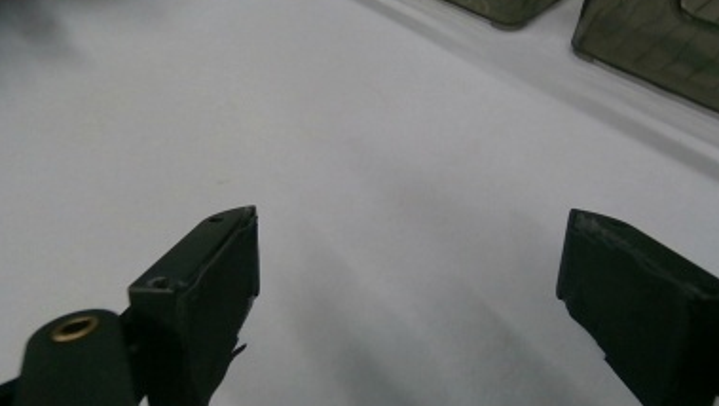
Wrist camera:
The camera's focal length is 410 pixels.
Estimate depth: the point at (129, 38). (Unit: mm) -> 244 millimeters.
What's the distance from my viewpoint to the point at (175, 183) in mm? -> 170 millimeters.
Would you say the point at (152, 86) or the point at (463, 277) is farther from the camera? -> The point at (152, 86).
Order the point at (348, 71) and the point at (205, 207) by distance to the camera: which is closest? -> The point at (205, 207).
80 millimeters — is the point at (570, 57) closer than that to the camera? Return a boolean. -> False
I'm wondering how far the point at (129, 38) is from the point at (348, 71). (Unit: mm) -> 142 millimeters.
